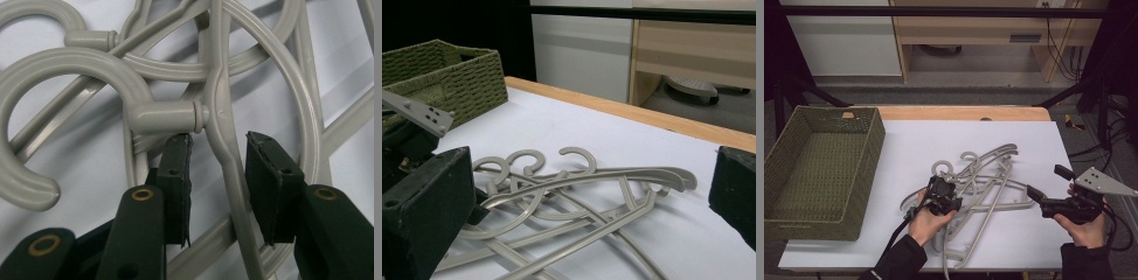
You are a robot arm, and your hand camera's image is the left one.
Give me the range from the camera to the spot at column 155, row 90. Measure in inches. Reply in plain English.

The spot at column 155, row 90 appears at a camera distance of 5.4 in.

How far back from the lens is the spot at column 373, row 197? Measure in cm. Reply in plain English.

The z-distance from the camera to the spot at column 373, row 197 is 12.7 cm.

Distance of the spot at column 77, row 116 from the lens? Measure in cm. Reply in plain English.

In camera coordinates, the spot at column 77, row 116 has a depth of 12.9 cm.

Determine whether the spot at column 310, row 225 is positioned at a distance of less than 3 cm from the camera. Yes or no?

no

